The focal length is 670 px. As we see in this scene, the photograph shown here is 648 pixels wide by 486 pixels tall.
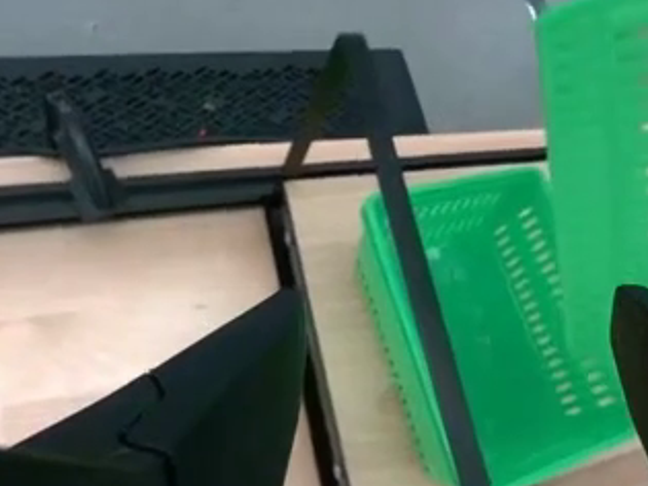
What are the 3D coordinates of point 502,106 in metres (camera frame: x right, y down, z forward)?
(0.467, -0.356, 1.682)

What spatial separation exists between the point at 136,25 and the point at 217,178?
1.165m

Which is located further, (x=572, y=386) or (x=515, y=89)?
(x=515, y=89)

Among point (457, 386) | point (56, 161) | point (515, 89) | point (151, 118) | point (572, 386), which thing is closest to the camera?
point (457, 386)

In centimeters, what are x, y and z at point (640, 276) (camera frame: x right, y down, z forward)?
(12.2, 1.3, 24.5)

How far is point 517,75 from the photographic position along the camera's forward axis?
1745mm

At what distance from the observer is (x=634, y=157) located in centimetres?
23.8

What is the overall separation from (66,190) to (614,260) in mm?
293

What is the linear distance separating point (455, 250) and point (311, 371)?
110mm

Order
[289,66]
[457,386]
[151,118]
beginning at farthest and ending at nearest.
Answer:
[289,66] > [151,118] > [457,386]

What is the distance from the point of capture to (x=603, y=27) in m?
0.239

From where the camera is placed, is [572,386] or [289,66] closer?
[572,386]

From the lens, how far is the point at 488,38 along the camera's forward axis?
1.766 meters

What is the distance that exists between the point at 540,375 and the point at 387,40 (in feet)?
4.597

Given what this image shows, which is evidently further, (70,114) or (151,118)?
(151,118)

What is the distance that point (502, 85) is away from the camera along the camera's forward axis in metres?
1.714

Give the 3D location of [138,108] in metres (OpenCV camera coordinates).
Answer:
(-0.201, -0.149, 0.749)

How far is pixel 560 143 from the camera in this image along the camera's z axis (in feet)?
0.866

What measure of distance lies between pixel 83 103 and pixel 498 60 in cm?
129.1

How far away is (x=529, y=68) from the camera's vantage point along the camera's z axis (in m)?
1.765

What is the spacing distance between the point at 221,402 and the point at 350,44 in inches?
9.14

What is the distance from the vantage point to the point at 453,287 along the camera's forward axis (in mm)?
383

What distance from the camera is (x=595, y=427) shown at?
345 mm
